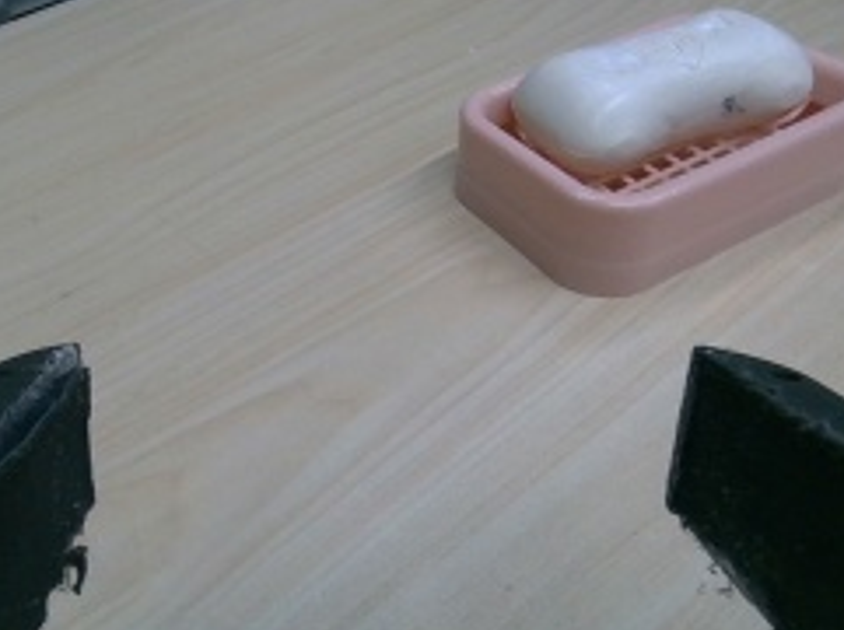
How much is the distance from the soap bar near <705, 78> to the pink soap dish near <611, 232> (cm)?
Approx. 6.2 centimeters.
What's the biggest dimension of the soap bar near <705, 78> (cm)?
Approx. 9.3 centimeters.
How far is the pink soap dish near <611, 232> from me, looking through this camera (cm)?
Approx. 22.4 centimeters.
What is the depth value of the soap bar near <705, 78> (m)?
Approx. 0.237 meters.
